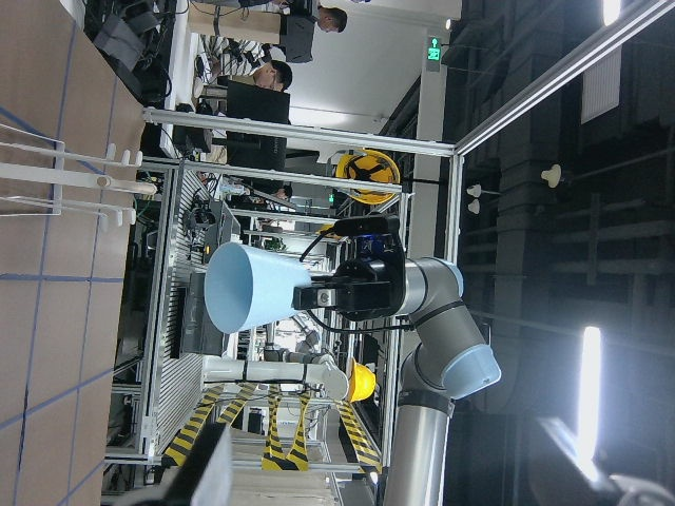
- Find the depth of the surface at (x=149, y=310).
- 6.0 ft
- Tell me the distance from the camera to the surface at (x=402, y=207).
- 6.9 ft
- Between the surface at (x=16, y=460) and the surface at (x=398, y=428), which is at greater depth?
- the surface at (x=16, y=460)
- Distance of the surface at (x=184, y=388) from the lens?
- 7.3 ft
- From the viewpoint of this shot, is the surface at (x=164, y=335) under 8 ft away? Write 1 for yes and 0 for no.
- 1
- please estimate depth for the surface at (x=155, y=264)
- 6.0 ft
